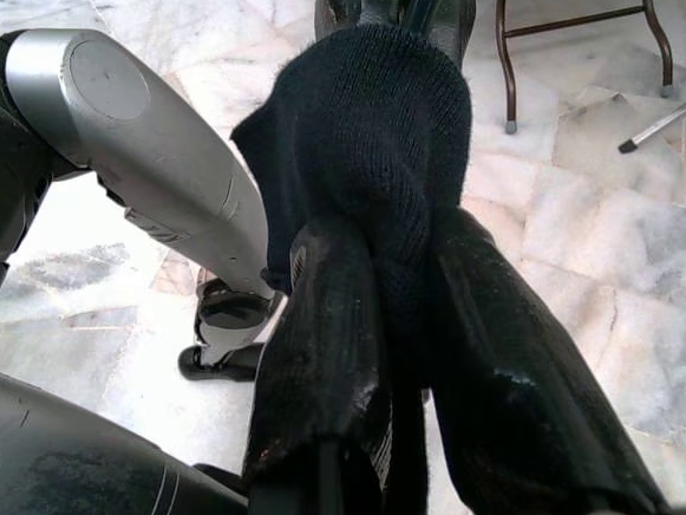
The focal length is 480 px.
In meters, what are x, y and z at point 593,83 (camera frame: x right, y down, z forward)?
(0.615, -0.428, 1.162)

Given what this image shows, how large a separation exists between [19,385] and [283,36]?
3.833ft

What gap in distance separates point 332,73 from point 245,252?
35.1 cm

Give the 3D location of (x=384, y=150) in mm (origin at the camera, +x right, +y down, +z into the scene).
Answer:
(7, -18, 78)

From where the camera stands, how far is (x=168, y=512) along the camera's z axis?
0.255 meters

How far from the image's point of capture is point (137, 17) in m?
1.235

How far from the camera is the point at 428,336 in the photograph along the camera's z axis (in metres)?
0.070

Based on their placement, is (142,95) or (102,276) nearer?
(142,95)

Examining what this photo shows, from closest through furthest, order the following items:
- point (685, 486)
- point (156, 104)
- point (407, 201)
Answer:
point (407, 201) < point (156, 104) < point (685, 486)

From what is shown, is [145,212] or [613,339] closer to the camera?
[145,212]

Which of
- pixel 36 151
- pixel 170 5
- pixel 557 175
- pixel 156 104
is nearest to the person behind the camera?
pixel 36 151

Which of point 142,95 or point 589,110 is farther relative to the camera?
point 589,110

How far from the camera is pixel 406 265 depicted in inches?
2.91

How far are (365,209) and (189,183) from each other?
0.916 feet

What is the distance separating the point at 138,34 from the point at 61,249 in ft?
2.019

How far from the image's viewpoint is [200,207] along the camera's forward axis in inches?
13.75

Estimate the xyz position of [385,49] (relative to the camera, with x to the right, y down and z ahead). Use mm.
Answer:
(7, -34, 78)

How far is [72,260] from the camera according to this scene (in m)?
0.917

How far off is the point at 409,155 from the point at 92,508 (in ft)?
0.778

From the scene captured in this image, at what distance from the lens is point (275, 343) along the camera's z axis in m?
0.065

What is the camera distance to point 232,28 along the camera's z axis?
1219 millimetres

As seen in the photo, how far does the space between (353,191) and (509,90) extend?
3.650 ft

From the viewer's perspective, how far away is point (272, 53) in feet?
3.867
